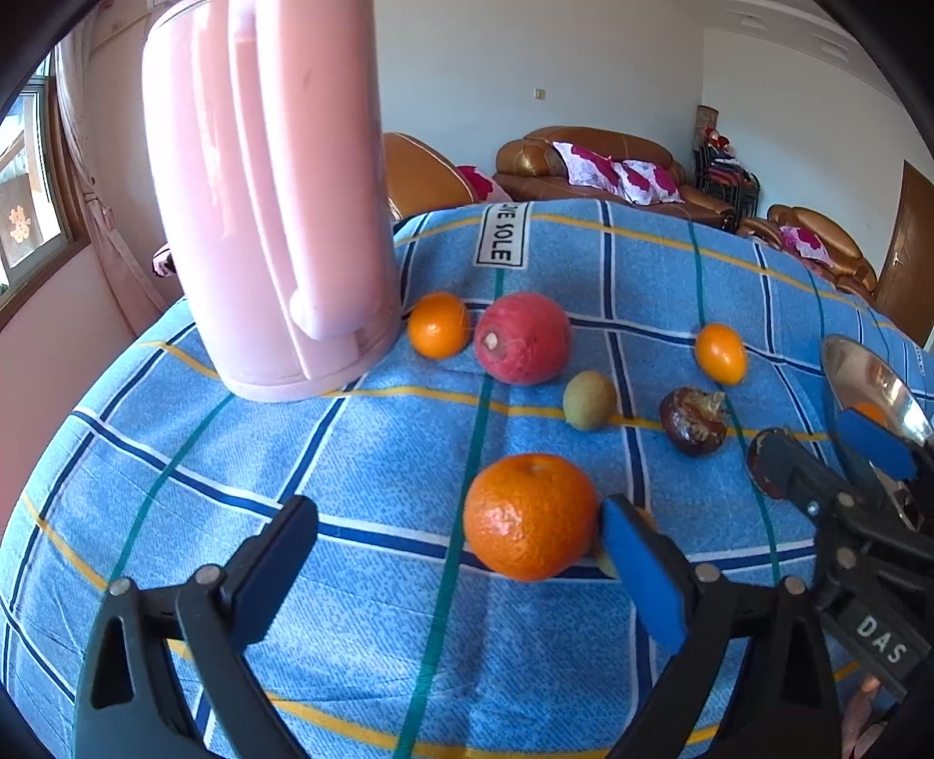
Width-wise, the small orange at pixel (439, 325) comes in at 3 centimetres.
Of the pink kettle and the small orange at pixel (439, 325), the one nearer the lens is the pink kettle.
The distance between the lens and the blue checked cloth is 14 centimetres.
